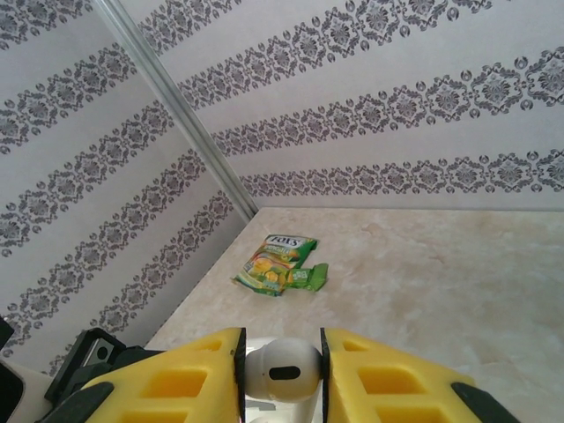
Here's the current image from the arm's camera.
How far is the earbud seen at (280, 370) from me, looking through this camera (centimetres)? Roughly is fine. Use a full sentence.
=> The earbud seen at (280, 370) lies at roughly 9 cm from the camera.
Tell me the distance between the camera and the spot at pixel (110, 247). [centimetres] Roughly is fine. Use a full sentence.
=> Along the camera's viewing axis, the spot at pixel (110, 247) is 73 cm out.
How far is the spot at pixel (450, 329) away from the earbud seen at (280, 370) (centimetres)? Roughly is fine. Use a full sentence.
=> distance from the spot at pixel (450, 329) to the earbud seen at (280, 370) is roughly 43 cm
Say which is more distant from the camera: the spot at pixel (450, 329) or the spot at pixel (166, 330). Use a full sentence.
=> Seen from the camera, of the spot at pixel (450, 329) and the spot at pixel (166, 330) the further one is the spot at pixel (166, 330).
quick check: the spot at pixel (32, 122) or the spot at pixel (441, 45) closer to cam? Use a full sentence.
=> Between the spot at pixel (441, 45) and the spot at pixel (32, 122), the nearer to the camera turns out to be the spot at pixel (441, 45).
